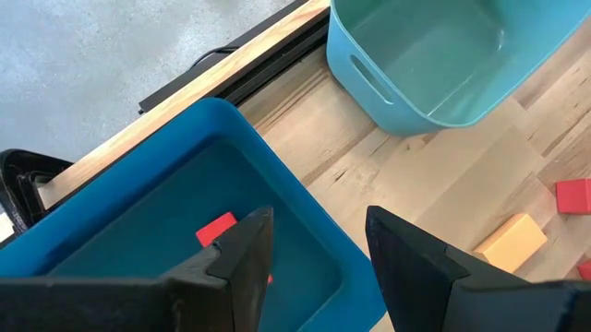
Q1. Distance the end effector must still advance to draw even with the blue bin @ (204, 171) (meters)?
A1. Still 0.14 meters.

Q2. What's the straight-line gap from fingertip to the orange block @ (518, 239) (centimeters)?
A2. 25 centimeters from the fingertips.

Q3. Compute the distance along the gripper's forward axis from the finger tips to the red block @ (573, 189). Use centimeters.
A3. 16 centimeters along the approach axis.

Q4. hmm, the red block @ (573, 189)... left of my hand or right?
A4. Should be right.

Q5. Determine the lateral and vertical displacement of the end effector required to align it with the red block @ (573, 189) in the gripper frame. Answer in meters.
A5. You'd move 0.25 meters to the right and 0.06 meters down.

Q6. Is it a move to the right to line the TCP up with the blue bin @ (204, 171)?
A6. nope

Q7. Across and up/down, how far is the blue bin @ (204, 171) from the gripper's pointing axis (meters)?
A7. The in-plane displacement from the gripper axis to the blue bin @ (204, 171) amounts to 0.09 meters to the left and 0.03 meters down.

